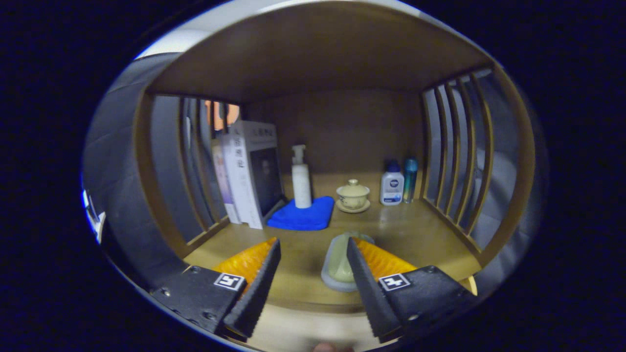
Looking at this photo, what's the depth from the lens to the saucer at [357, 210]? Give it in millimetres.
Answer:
~359 millimetres
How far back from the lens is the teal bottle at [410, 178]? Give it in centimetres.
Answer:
~37.0 centimetres
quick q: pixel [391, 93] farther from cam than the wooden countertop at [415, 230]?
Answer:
Yes
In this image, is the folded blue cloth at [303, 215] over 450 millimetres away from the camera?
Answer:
No
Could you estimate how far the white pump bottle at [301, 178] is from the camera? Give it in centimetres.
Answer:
~39.3 centimetres
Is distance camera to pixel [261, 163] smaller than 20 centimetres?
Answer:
No
